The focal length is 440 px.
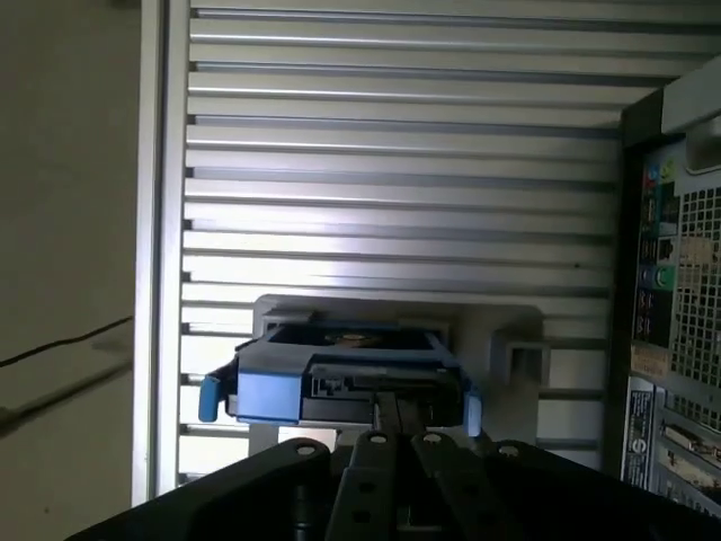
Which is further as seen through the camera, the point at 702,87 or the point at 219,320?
the point at 219,320

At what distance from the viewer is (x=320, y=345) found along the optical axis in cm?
24.6

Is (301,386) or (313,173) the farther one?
(313,173)

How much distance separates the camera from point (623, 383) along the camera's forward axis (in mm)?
317

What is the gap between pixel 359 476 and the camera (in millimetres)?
87

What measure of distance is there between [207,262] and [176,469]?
16.5 centimetres

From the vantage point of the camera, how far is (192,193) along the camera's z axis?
33.7 centimetres

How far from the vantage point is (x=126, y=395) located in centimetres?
116.2

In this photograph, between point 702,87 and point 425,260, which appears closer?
point 702,87

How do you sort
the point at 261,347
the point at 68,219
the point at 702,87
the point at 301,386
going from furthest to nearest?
1. the point at 68,219
2. the point at 702,87
3. the point at 261,347
4. the point at 301,386

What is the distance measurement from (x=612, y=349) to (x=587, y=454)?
0.274ft

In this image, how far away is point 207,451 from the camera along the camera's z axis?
0.34 metres

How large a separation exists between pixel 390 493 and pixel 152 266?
12.19 inches

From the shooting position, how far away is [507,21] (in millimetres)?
327

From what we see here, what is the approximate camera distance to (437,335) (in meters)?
0.32

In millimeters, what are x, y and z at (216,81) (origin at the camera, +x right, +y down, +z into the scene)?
(-111, -146, 334)

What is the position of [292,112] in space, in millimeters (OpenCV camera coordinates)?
(-53, -122, 333)

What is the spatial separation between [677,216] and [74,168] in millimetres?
1330

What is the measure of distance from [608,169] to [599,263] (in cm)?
7.0

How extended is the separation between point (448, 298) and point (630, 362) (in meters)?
0.14

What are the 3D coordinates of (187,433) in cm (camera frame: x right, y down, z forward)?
(-13.8, 12.6, 34.5)

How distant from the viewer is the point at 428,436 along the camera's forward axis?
11.0cm

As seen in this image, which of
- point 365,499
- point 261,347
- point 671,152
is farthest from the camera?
point 671,152
